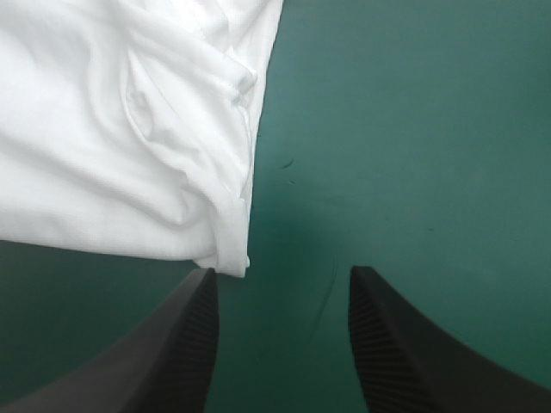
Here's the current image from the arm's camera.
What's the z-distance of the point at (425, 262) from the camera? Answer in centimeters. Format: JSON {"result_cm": 24.4}
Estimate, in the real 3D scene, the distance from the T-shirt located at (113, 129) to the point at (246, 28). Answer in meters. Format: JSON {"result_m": 0.087}
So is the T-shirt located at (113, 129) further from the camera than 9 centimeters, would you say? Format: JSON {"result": true}
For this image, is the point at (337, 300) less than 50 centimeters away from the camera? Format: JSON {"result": true}
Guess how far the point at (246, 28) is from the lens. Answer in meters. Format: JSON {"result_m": 0.223}
